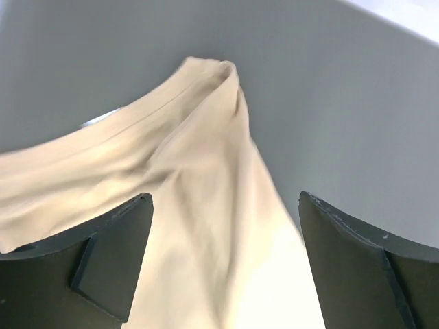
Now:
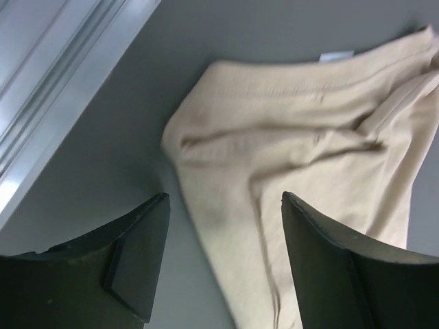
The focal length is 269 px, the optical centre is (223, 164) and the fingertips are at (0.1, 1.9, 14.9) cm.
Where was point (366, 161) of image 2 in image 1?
[156, 191]
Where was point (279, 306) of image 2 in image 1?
out of view
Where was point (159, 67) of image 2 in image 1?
out of view
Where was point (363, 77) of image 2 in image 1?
[138, 122]
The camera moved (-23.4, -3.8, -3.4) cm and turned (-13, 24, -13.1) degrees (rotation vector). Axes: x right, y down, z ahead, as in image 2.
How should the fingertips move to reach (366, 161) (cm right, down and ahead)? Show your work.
In image 1: (156, 191)
Lens distortion: small
Without the rotation = (156, 191) rotated by (13, -24, 13.1) degrees = (14, 93)
Shift in x = 14 - 366 = -352 px
Pixels from centre = 14 - 223 = -209 px
Depth = (focal length · move right - pixels from centre · move ahead) / shift = (269 · (-23.4) - (-209) · (-3.4)) / (-352) = (-6294.6 - 710.6) / (-352) = -7005.2 / (-352) = 19.9 cm
Right of the camera = (x - centre x) · depth / focal length = (366 - 223) · 19.9 / 269 = 10.6 cm
Down from the camera = (y - centre y) · depth / focal length = (161 - 164) · 19.9 / 269 = -0.2 cm
Offset = (right, down, depth) - fingertips = (10.6, -0.2, 19.9) - (0.1, 1.9, 14.9) = (10.5, -2.1, 5.0) cm
Between the fingers? no
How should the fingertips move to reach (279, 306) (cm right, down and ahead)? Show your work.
In image 1: out of view, so can't triangulate
Estimated depth ≈ 21.9 cm
Right of the camera = (x - centre x) · depth / focal length = (279 - 223) · 21.9 / 269 = 4.6 cm
Down from the camera = (y - centre y) · depth / focal length = (306 - 164) · 21.9 / 269 = 11.6 cm
Offset = (right, down, depth) - fingertips = (4.6, 11.6, 21.9) - (0.1, 1.9, 14.9) = (4.5, 9.7, 7.0) cm
Between the fingers? no
